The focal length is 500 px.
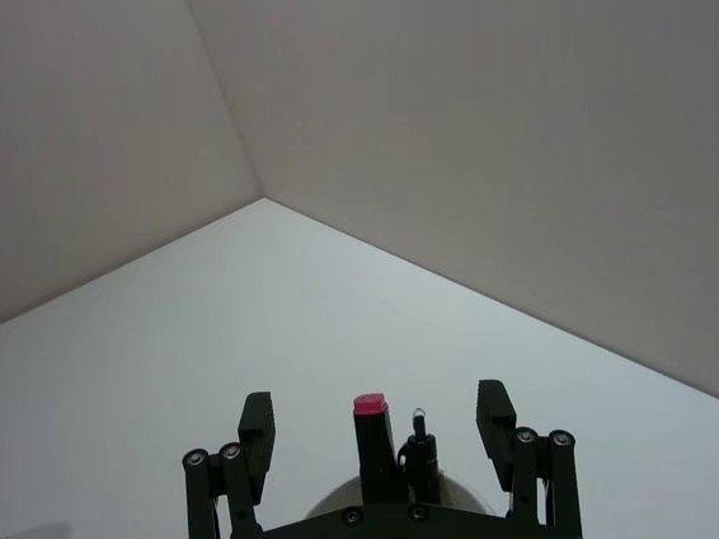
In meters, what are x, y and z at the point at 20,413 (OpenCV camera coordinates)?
(-0.391, 0.166, 0.580)

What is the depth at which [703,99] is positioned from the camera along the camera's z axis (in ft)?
0.764

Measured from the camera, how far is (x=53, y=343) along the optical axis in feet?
2.260

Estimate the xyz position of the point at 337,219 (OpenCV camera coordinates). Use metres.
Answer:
(-0.031, -0.070, 0.693)

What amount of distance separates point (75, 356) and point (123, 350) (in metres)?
0.082

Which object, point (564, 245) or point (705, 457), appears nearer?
point (705, 457)

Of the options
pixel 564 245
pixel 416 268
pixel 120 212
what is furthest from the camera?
pixel 120 212

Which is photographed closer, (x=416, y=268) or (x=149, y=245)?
(x=416, y=268)

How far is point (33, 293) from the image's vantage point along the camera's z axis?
782mm

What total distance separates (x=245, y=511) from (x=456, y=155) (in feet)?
1.092

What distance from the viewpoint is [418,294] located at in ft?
1.666

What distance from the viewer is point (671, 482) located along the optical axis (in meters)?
0.294

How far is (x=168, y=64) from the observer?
768 millimetres

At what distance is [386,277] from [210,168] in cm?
46.5

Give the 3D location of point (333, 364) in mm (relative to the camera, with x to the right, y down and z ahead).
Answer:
(-25, 89, 477)

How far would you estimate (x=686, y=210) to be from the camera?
0.271 meters

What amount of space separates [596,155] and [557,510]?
0.229m

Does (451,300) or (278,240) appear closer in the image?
(451,300)

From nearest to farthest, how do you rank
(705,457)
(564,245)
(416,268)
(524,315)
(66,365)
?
(705,457) → (564,245) → (524,315) → (416,268) → (66,365)

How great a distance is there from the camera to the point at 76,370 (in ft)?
2.014

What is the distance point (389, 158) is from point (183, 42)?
0.478 m

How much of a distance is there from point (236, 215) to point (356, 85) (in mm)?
434

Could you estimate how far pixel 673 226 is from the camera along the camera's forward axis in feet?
0.929
